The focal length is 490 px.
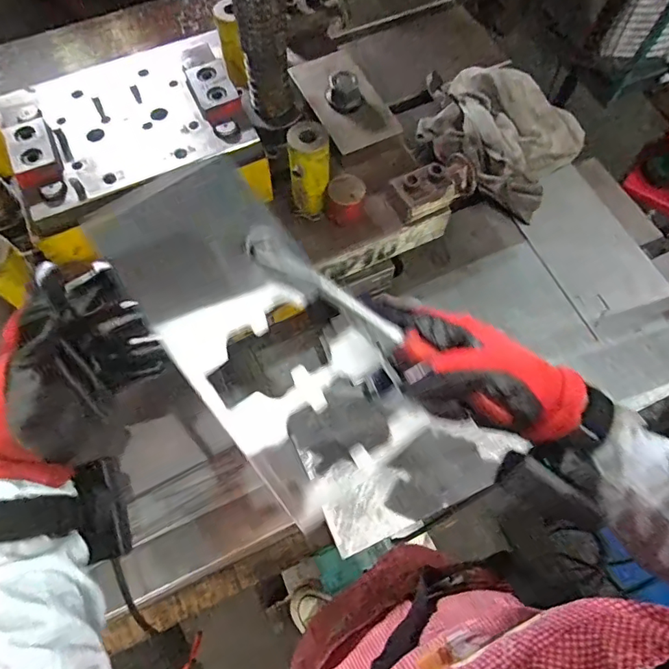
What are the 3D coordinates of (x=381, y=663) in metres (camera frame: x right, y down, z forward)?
(0.037, 0.265, 0.395)

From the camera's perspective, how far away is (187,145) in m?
0.475

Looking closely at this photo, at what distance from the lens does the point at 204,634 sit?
1238 millimetres

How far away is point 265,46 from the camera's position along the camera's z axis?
1.490ft

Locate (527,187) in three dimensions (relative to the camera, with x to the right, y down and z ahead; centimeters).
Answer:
(28.2, -21.5, 72.4)

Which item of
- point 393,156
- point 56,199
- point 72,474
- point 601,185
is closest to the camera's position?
point 72,474

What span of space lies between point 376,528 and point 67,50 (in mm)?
1245

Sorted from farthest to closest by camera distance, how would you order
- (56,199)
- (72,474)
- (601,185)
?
(601,185)
(56,199)
(72,474)

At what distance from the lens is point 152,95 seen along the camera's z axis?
500 mm

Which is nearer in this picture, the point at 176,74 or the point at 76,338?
the point at 76,338

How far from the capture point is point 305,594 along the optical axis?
1.232 metres

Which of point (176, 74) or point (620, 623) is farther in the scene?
point (176, 74)

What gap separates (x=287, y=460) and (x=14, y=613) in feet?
1.062

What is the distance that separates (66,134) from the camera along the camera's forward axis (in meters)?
0.473

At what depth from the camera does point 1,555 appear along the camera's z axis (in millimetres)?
276

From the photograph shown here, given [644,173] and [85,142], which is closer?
[85,142]

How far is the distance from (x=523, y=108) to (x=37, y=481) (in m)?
0.772

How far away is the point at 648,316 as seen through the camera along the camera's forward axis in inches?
25.38

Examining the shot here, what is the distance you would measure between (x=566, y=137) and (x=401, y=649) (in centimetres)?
70.0

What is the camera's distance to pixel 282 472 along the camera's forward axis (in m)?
0.562

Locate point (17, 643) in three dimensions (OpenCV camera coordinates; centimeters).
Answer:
(-16.9, 16.5, 25.9)

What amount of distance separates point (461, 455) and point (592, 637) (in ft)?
1.112

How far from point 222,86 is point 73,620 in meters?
0.463
